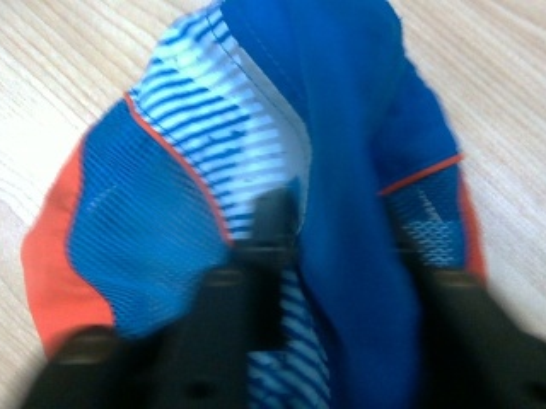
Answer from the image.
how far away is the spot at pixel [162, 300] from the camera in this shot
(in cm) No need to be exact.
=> 12 cm
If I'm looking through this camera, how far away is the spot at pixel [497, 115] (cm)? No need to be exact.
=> 15 cm
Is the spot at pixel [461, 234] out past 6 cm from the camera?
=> yes
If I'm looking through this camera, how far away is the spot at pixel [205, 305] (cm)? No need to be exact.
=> 7 cm
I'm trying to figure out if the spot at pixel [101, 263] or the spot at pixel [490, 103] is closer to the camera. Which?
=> the spot at pixel [101, 263]
